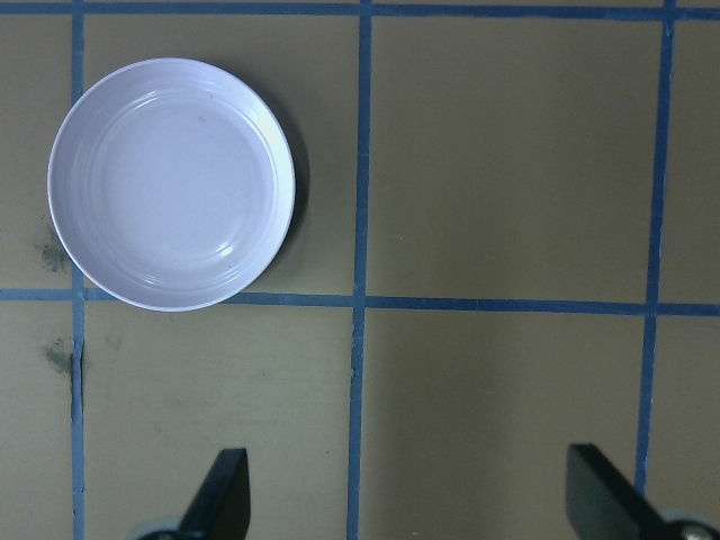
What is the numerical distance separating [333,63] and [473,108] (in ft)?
0.391

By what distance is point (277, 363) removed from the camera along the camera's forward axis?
1.439ft

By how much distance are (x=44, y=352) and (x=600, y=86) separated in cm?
51.5

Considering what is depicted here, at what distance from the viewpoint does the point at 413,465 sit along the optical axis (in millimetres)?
439

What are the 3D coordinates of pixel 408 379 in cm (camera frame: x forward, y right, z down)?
(43.6, 3.6, 9.5)

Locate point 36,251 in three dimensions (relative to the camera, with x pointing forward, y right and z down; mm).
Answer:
(441, -280, -13)

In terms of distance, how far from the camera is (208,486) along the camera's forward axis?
12.3 cm

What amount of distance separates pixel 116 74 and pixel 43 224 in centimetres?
14.3

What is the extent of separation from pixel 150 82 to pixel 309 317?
0.228 m

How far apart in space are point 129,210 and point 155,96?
0.096 m

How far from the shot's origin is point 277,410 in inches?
17.36

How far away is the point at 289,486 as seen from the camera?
1.457 feet

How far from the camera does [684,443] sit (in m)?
0.430

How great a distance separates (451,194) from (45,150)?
0.342 meters

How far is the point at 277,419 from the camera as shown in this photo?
17.37 inches

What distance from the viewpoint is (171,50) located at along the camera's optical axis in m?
0.428

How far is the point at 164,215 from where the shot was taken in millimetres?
433

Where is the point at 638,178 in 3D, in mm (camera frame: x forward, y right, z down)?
(421, 220, -72)
